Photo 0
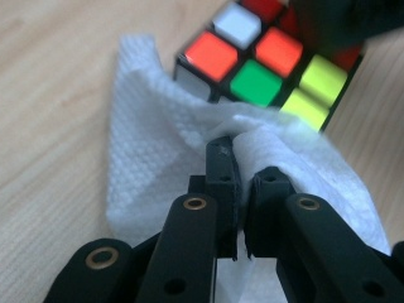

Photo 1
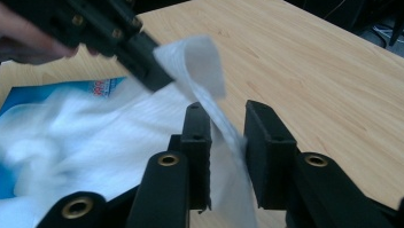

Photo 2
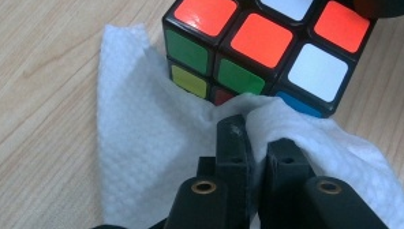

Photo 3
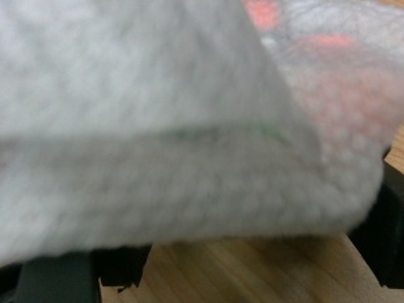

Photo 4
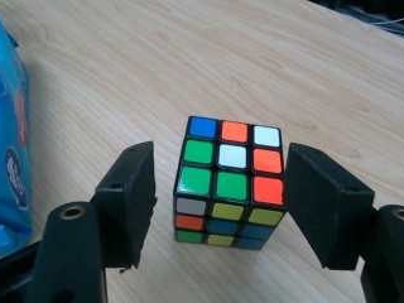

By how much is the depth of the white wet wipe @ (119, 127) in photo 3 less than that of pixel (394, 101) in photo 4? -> 22.6 centimetres.
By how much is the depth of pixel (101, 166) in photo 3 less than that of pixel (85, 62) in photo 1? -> 31.4 centimetres.
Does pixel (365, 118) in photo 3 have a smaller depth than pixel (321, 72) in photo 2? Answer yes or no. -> Yes.
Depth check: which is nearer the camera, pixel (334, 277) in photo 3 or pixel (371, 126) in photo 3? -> Pixel (371, 126) in photo 3.
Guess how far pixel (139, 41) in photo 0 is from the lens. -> Around 14.8 centimetres.
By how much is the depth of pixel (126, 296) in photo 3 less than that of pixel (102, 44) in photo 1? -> 5.5 centimetres.
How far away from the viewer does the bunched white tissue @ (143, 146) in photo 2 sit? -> Around 12.0 centimetres.
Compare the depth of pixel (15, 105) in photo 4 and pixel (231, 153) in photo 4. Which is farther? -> Pixel (15, 105) in photo 4.
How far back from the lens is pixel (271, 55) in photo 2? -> Around 8.4 centimetres.
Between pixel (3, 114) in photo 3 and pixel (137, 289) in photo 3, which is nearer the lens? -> Pixel (3, 114) in photo 3.
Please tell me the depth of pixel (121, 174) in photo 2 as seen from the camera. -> Around 11.4 centimetres.
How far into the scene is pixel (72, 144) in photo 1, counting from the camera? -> Around 19.4 centimetres.
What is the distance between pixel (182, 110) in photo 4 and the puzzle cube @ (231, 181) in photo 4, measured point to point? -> Around 12.8 centimetres.
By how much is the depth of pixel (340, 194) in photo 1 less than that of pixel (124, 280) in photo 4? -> 9.8 centimetres.
